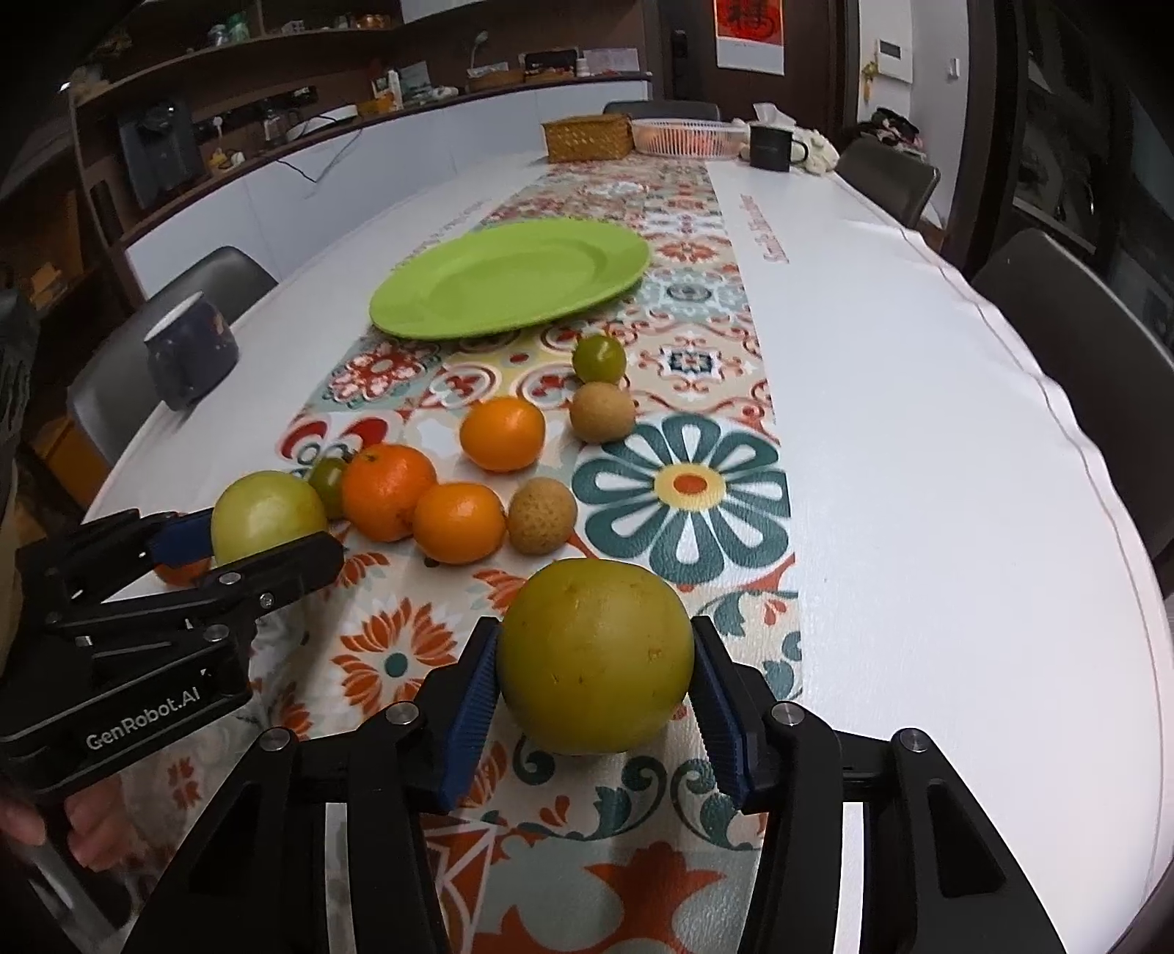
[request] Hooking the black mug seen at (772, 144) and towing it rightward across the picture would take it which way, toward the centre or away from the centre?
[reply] away from the centre
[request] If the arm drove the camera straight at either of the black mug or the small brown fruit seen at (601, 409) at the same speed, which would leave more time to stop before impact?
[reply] the black mug
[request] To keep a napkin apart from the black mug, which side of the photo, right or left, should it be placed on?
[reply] left
